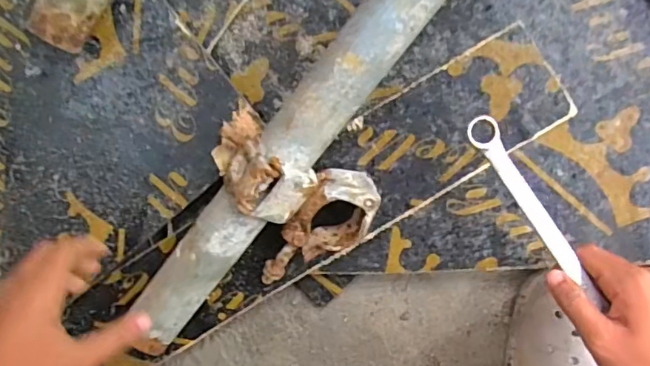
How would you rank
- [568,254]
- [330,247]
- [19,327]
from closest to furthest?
[19,327], [568,254], [330,247]

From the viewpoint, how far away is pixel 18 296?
1.232ft

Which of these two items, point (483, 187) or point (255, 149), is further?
point (483, 187)

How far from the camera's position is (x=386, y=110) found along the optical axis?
0.480 meters

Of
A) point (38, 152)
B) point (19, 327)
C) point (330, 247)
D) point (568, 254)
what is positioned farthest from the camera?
point (38, 152)

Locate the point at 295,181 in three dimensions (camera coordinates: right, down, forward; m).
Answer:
(-0.022, -0.001, 0.416)

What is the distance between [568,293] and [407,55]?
0.777ft

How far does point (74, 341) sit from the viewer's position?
1.263 feet

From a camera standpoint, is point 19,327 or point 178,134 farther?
point 178,134

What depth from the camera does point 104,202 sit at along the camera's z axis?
0.501 meters

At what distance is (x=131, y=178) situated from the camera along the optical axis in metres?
0.499

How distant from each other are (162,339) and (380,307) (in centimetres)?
20.9

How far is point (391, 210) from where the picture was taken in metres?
0.490

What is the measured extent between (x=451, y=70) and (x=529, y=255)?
0.179 meters

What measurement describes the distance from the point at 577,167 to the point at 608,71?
8.5 centimetres

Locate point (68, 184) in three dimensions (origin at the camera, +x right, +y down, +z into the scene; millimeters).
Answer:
(-239, 2, 507)

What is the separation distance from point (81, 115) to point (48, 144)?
0.140 ft

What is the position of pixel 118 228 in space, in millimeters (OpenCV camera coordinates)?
(-191, 42, 501)

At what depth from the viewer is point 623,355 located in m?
0.358

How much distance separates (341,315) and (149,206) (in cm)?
21.5

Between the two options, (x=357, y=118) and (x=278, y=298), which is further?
(x=278, y=298)

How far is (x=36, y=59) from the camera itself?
1.640 ft

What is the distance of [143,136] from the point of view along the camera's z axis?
0.495 meters
